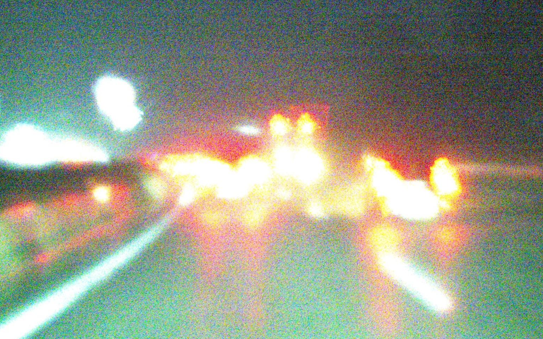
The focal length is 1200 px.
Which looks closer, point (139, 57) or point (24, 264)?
point (24, 264)

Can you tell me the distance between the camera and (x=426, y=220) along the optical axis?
25.2 metres

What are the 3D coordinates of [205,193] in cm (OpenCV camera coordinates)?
(-190, 68, 3444)

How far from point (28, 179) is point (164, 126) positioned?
14611 millimetres

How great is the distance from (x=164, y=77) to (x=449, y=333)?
27051mm

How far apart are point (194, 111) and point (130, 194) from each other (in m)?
3.18

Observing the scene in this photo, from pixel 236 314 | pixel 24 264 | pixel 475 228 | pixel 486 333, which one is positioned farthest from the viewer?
pixel 475 228

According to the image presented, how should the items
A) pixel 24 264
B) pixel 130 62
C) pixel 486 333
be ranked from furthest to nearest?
pixel 130 62 > pixel 24 264 > pixel 486 333

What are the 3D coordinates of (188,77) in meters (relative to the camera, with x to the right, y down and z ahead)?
(-2.54, -2.79, 36.82)

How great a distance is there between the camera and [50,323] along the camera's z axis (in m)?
11.2

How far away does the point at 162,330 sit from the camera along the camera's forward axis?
10537mm

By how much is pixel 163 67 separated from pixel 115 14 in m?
2.14

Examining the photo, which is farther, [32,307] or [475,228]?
[475,228]

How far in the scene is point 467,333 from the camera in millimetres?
10410

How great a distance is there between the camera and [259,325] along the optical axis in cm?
1094

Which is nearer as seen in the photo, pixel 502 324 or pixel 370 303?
pixel 502 324

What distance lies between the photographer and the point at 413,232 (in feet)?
82.8

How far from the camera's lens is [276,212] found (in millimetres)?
34461

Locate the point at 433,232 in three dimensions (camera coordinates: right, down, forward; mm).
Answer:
(3408, 1326, 25282)

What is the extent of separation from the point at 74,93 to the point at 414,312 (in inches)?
1029

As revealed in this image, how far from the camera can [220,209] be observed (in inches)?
1362

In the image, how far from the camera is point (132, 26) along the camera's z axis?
36429 mm

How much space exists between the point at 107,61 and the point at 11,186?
17.0 m
